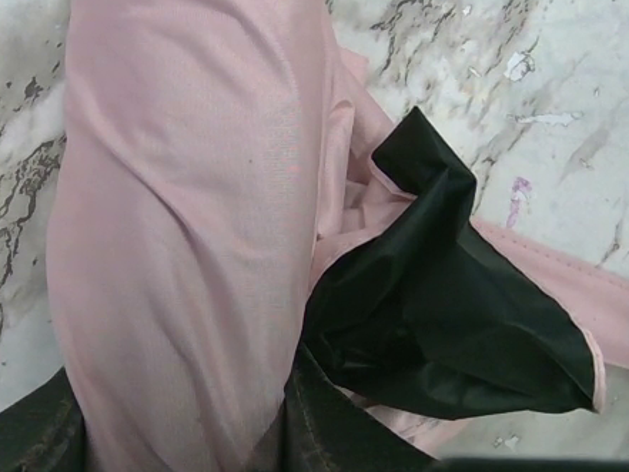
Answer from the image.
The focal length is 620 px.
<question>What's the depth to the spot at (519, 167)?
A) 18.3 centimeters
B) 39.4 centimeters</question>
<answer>A</answer>
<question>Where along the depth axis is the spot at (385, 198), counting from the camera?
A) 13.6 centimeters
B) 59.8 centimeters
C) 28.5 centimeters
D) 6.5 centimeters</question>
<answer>A</answer>
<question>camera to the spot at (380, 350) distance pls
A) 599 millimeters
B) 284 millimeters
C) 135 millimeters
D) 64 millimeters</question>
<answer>C</answer>
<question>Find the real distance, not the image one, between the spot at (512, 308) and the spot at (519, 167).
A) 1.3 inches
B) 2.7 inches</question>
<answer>B</answer>
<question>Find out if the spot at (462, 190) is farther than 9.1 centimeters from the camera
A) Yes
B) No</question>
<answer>A</answer>
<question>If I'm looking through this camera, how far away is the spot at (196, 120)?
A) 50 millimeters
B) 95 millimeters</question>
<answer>B</answer>
